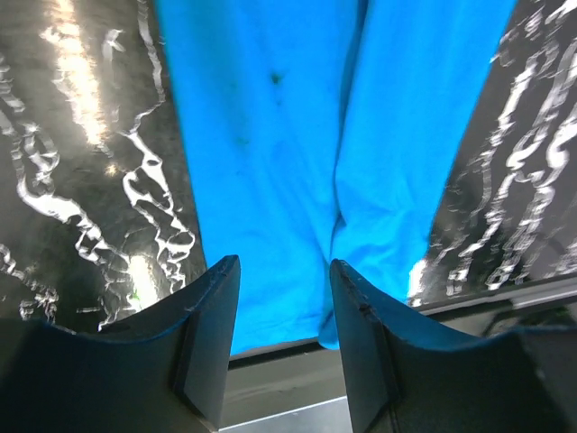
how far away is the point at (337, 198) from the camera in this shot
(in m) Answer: About 0.248 m.
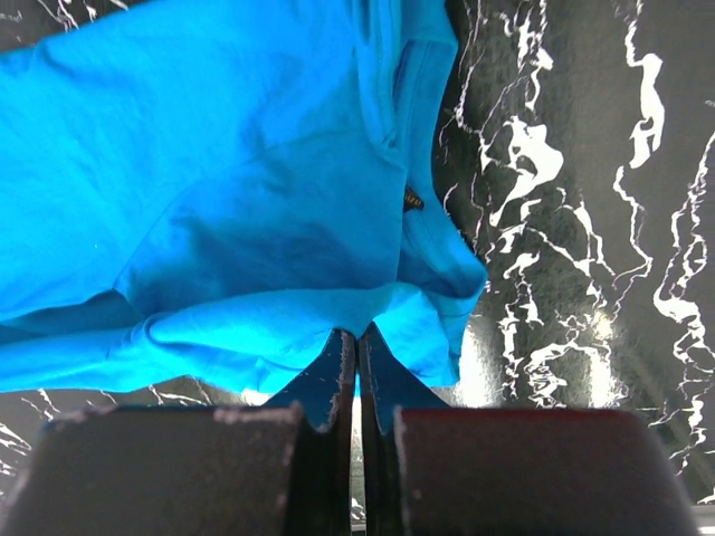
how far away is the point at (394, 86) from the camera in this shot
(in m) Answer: About 0.201 m.
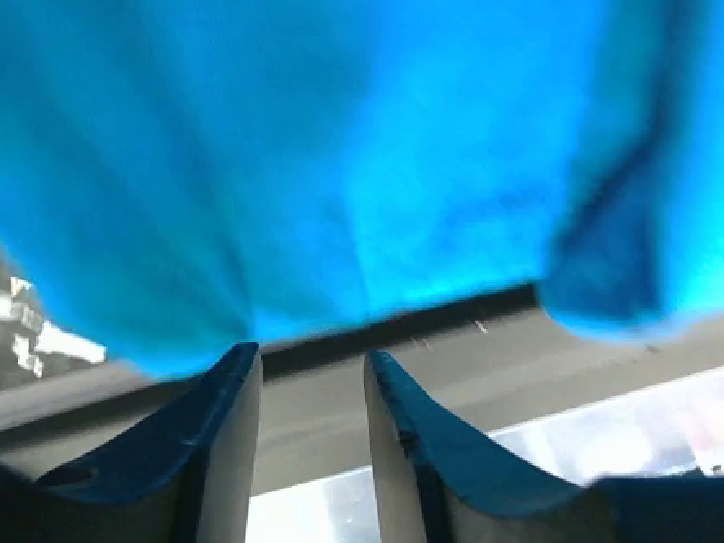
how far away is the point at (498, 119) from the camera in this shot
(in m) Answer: About 0.109 m.
